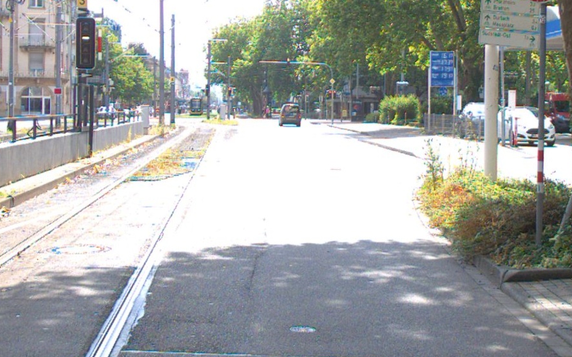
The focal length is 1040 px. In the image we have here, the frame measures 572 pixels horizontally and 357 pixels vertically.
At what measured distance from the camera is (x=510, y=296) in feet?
29.2

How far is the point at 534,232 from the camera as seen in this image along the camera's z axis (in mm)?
10378

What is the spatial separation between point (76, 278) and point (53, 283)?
0.86 ft

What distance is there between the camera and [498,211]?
11291 mm

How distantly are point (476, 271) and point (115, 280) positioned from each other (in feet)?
11.5

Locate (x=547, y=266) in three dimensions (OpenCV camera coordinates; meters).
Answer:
(2.38, 0.76, 9.49)

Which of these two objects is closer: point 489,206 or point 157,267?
point 157,267

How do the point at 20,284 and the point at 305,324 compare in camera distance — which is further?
the point at 20,284

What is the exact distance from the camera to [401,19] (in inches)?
2802

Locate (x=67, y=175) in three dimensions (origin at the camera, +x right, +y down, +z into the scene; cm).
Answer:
(-438, -6, 2098)

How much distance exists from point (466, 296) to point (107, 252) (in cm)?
393

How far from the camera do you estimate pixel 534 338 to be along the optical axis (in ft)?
23.8

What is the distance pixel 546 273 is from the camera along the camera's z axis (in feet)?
31.2

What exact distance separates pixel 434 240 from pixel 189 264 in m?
3.42

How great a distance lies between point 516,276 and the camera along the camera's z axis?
31.0 feet

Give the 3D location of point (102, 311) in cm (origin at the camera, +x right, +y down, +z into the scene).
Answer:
(-137, 95, 789)

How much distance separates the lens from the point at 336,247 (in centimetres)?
1166

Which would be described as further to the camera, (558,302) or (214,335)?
(558,302)

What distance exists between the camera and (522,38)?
1691 cm

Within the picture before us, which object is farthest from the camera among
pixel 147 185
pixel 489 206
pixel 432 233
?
pixel 147 185

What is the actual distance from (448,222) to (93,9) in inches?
686

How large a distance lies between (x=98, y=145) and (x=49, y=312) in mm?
22943

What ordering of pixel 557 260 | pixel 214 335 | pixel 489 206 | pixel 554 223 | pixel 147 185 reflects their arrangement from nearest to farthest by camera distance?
pixel 214 335, pixel 557 260, pixel 554 223, pixel 489 206, pixel 147 185
